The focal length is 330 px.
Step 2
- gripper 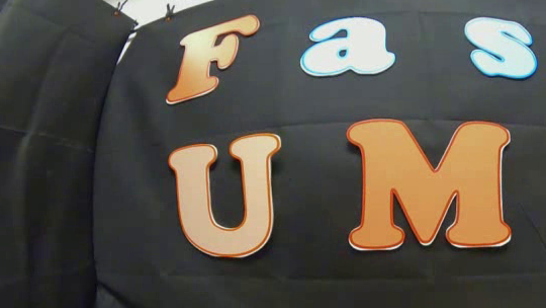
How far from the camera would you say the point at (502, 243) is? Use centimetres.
Approx. 54.7cm
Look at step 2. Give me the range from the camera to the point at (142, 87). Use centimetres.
Approx. 93.3cm
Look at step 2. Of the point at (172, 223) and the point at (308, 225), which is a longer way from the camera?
The point at (172, 223)
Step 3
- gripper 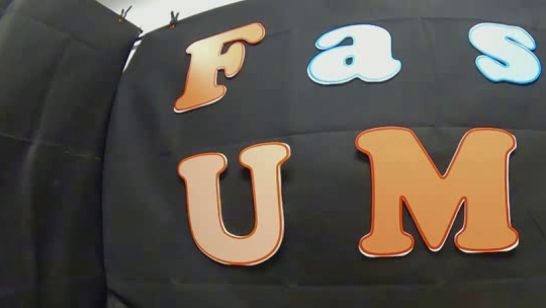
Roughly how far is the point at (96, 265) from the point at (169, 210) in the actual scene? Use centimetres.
Approx. 34.7cm
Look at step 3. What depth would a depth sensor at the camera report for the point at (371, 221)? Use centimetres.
Approx. 66.1cm
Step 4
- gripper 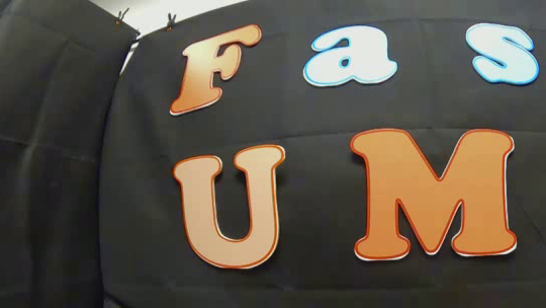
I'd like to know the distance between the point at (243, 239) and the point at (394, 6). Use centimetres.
Approx. 78.8cm
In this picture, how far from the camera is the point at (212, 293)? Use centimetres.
Approx. 75.4cm
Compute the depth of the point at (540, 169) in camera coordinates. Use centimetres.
Approx. 54.4cm
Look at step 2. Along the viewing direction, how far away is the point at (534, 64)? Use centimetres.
Approx. 58.9cm
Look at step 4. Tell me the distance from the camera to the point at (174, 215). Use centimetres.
Approx. 82.2cm
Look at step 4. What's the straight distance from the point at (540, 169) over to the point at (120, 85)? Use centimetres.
Approx. 124.9cm
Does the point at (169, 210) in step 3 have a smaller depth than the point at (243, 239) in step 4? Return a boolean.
False
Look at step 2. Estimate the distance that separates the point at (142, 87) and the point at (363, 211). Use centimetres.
Approx. 76.8cm
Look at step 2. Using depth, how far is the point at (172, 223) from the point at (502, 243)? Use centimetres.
Approx. 81.1cm
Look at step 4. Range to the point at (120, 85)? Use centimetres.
Approx. 102.0cm
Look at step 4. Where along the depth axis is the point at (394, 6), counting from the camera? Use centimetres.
Approx. 76.8cm
